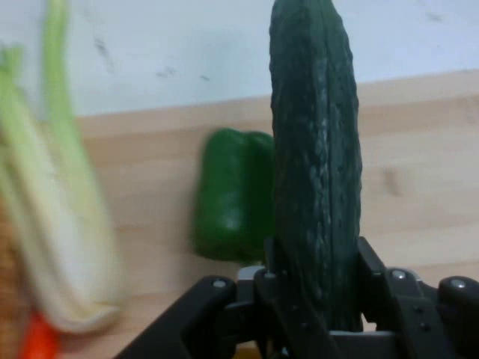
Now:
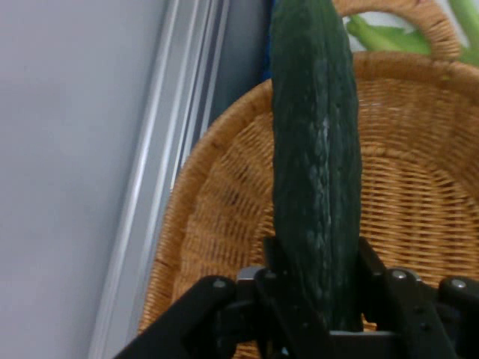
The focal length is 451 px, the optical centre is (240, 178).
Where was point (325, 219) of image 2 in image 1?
moved
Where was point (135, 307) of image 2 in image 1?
out of view
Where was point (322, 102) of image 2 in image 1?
moved
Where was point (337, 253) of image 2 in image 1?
moved
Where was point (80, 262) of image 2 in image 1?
out of view
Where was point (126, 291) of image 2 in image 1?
out of view
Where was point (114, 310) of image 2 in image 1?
out of view
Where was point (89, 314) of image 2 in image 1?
out of view
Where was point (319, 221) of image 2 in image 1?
moved
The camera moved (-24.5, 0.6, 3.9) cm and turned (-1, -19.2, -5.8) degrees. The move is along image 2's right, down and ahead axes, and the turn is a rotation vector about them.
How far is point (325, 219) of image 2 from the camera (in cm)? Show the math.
Match in image 1: it moved, so can't triangulate
Estimated depth ≈ 14.5 cm
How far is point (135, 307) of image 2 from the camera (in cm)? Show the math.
Match in image 1: out of view, so can't triangulate
Estimated depth ≈ 39.4 cm
